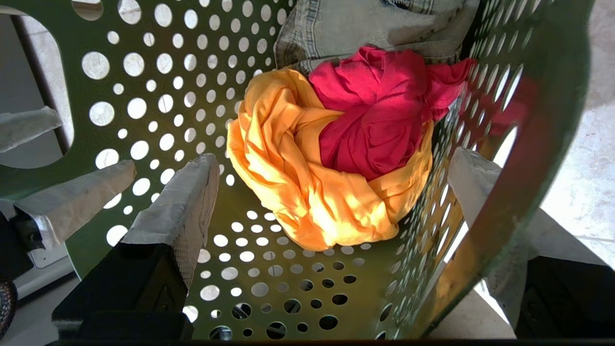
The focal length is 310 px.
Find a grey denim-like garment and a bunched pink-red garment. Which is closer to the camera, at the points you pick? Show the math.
Grey denim-like garment: pixel (346, 24), depth ≈ 33.9 cm
Bunched pink-red garment: pixel (379, 115), depth ≈ 29.0 cm
Compare the depths: 29.0 < 33.9
Answer: bunched pink-red garment
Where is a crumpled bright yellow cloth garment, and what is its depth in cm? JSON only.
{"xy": [298, 192], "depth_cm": 33.3}
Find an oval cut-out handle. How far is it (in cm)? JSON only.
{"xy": [38, 95], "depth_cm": 76.7}
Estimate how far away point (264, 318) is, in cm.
29.9
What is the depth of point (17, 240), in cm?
17.7
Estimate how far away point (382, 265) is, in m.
0.35
